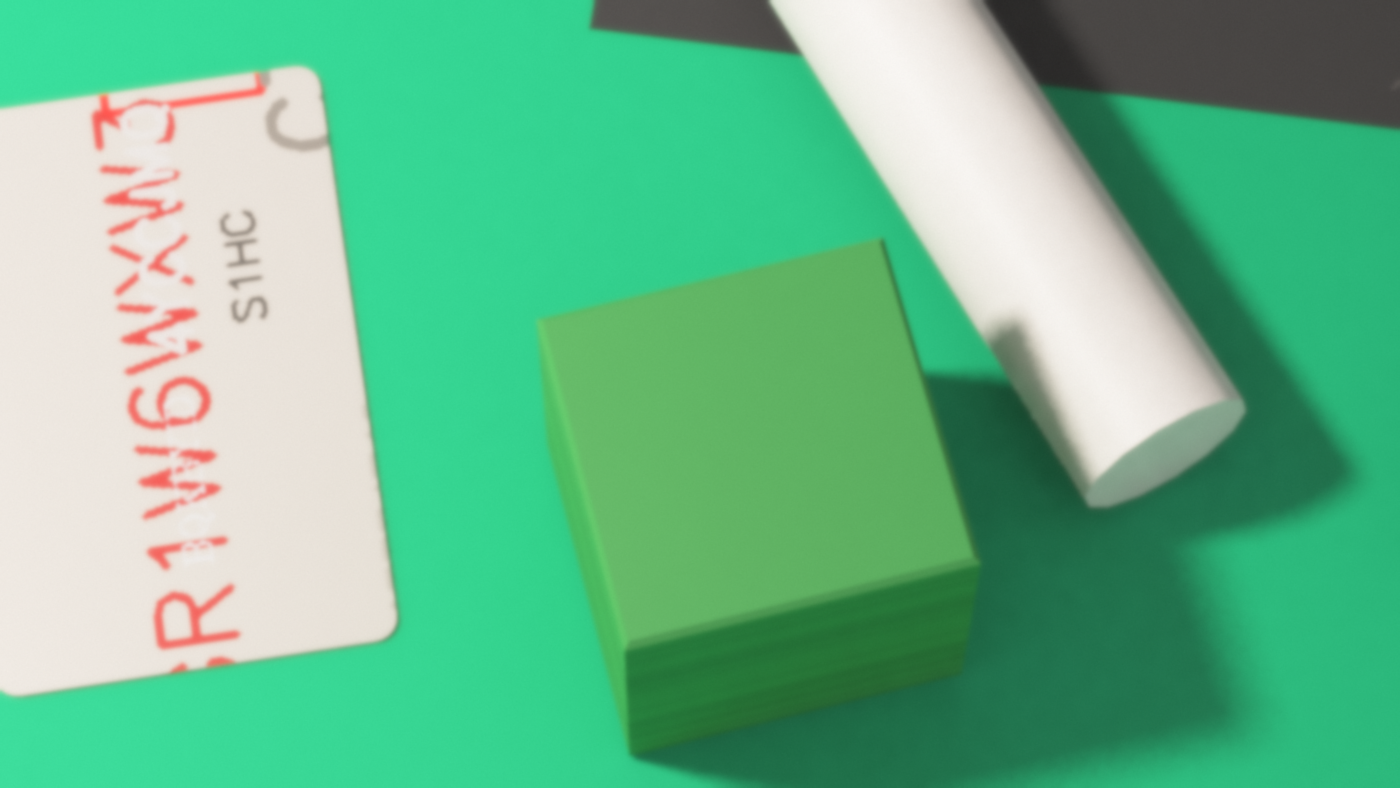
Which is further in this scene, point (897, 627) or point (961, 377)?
point (961, 377)

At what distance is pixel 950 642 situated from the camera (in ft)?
1.923

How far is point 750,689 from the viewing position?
583 millimetres

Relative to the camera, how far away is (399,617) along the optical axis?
0.604 m

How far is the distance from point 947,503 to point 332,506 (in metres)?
0.094

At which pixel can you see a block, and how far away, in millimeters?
(758, 495), 562 millimeters

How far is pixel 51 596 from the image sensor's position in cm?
60.4

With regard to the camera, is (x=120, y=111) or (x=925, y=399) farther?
(x=120, y=111)

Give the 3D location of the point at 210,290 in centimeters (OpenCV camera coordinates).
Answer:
(-6.7, -1.4, 62.1)

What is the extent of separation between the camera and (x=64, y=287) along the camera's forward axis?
24.45 inches

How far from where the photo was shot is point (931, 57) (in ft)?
1.991

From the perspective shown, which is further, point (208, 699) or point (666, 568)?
point (208, 699)

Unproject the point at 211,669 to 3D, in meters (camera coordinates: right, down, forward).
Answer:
(-0.065, 0.037, 0.601)

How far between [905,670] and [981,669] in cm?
1.4

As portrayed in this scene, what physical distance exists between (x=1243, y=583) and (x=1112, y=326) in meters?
0.042

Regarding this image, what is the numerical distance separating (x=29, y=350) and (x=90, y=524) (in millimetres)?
27

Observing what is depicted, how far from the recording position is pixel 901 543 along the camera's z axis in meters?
0.560

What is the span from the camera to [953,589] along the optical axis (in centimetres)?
56.6
